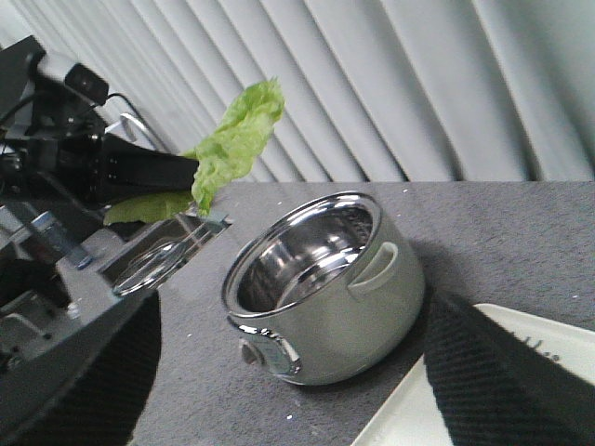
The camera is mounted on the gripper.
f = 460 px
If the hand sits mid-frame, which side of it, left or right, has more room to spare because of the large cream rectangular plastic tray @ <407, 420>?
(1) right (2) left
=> 2
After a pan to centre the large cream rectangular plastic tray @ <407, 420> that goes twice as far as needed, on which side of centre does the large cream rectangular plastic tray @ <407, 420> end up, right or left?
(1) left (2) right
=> 1
